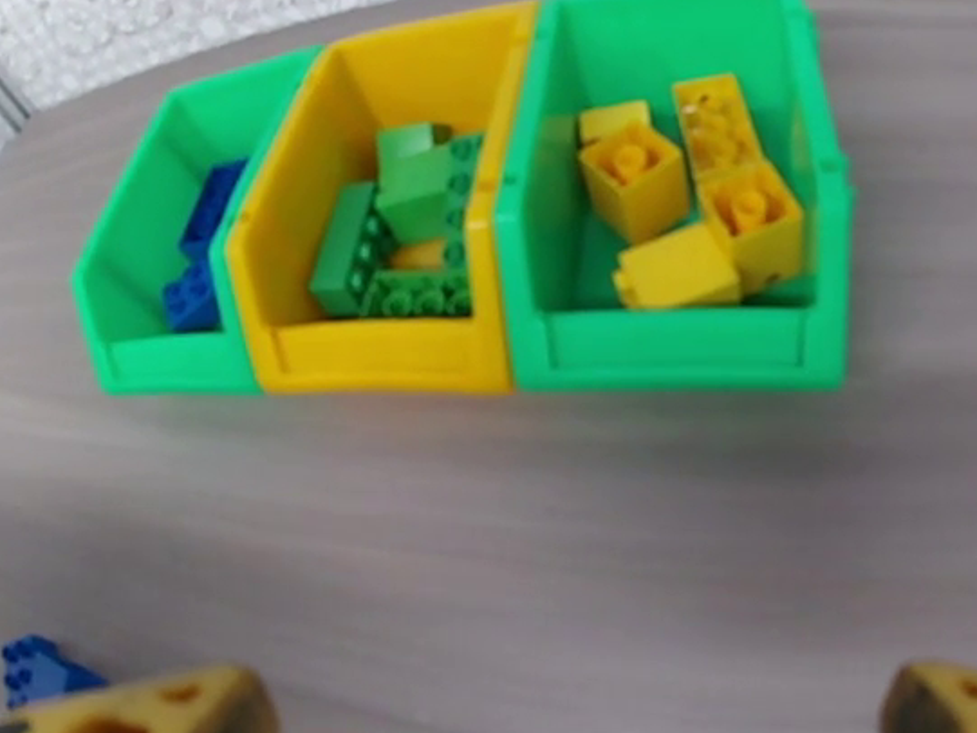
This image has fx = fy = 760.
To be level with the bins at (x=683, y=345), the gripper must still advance 7 in.
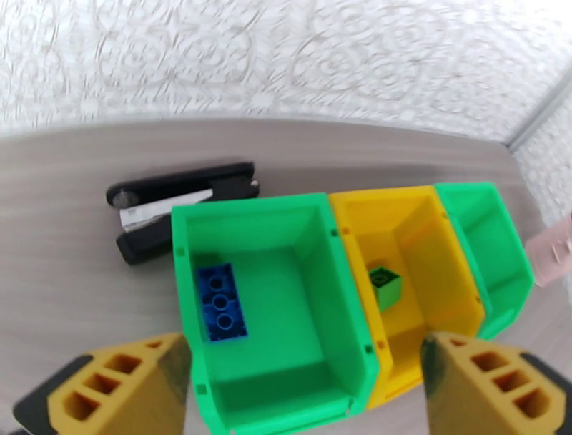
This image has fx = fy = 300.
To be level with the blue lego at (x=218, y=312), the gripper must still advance 4 in.
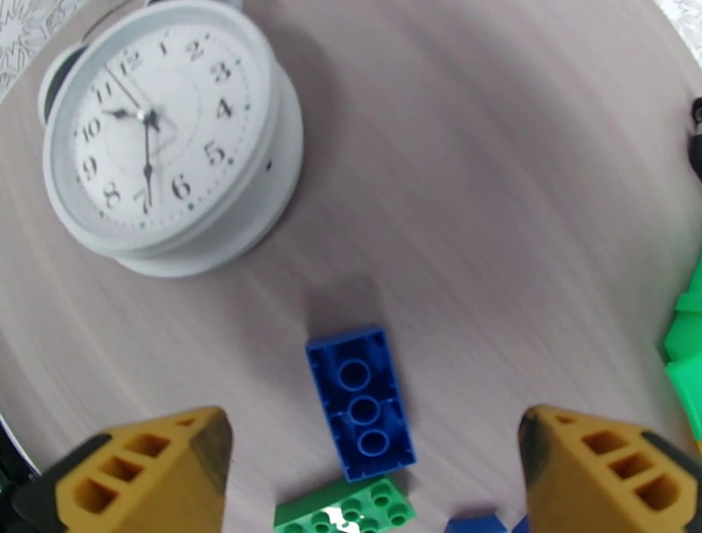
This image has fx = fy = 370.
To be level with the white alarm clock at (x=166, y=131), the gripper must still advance 2 in.
